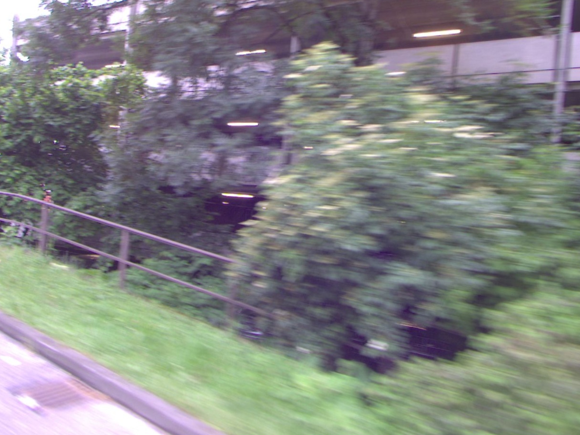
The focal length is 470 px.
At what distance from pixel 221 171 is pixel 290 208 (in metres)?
3.45

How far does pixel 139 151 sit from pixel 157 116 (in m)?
0.77

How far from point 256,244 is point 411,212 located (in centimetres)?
193

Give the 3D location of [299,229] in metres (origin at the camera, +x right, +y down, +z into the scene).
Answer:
(0.10, 0.12, 4.93)

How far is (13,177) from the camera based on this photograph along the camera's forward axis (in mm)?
11213

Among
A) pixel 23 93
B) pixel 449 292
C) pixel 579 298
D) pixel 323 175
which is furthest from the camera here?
pixel 23 93

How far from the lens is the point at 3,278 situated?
6.57m

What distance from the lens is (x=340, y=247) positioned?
459 centimetres

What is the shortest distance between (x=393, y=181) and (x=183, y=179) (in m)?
4.24

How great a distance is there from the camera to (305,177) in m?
5.45

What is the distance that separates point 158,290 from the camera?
8.99 meters

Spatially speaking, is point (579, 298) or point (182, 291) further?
point (182, 291)

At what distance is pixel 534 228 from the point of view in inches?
186

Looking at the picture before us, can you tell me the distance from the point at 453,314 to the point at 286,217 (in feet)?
6.87

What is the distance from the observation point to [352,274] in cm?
487

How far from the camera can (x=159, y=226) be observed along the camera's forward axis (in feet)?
35.4

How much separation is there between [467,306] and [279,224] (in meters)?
2.13

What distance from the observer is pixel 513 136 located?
269 inches

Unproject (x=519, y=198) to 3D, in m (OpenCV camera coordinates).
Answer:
(2.34, -0.19, 4.80)

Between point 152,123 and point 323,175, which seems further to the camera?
point 152,123

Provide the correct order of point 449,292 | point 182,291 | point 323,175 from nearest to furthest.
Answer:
point 449,292, point 323,175, point 182,291

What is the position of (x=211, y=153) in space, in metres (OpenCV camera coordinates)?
(-1.38, -1.07, 8.22)

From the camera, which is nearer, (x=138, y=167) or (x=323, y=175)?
(x=323, y=175)
